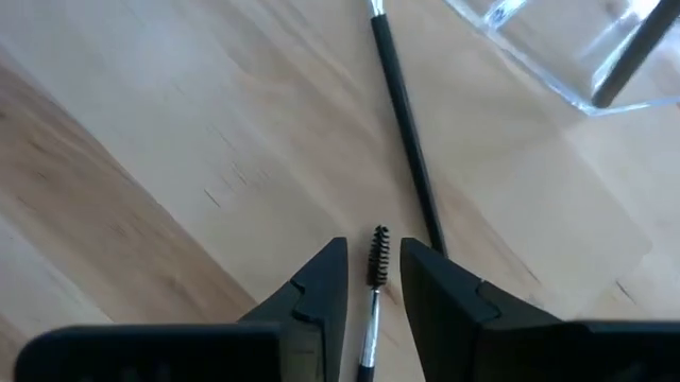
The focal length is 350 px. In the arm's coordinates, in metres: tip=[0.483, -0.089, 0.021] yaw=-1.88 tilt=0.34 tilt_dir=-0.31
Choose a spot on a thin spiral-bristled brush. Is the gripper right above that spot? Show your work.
Thin spiral-bristled brush: at (378, 255)
Going straight down, the gripper lands at: (374, 239)
Error right in the image ≈ 0.001 m
Error up in the image ≈ -0.006 m
Image right, in the arm's axes = (cos(yaw), sin(yaw)) = (cos(-1.88), sin(-1.88)) = (-0.304, -0.953)
Image up, in the arm's axes = (-sin(yaw), cos(yaw)) = (0.953, -0.304)
Move = error right × image right + error up × image up = 0.001 × (-0.304, -0.953) + (-0.006) × (0.953, -0.304) = (-0.006, 0.001) m
Goal = tip + move = (0.483, -0.089) + (-0.006, 0.001) = (0.477, -0.088) m
Length of the move = √((-0.006)² + 0.001²) = 0.006 m
Lined up (within 0.02 m)? 0.006 < 0.02, so yes
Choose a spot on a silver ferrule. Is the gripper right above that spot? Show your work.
Silver ferrule: at (374, 318)
Going straight down, the gripper lands at: (374, 239)
Error right in the image ≈ 0.000 m
Error up in the image ≈ -0.030 m
Image right, in the arm's axes = (cos(yaw), sin(yaw)) = (cos(-1.88), sin(-1.88)) = (-0.304, -0.953)
Image up, in the arm's axes = (-sin(yaw), cos(yaw)) = (0.953, -0.304)
Move = error right × image right + error up × image up = 0.000 × (-0.304, -0.953) + (-0.030) × (0.953, -0.304) = (-0.029, 0.009) m
Goal = tip + move = (0.483, -0.089) + (-0.029, 0.009) = (0.454, -0.080) m
Length of the move = √((-0.029)² + 0.009²) = 0.030 m
Lined up (within 0.02 m)? 0.030 ≥ 0.02, so no
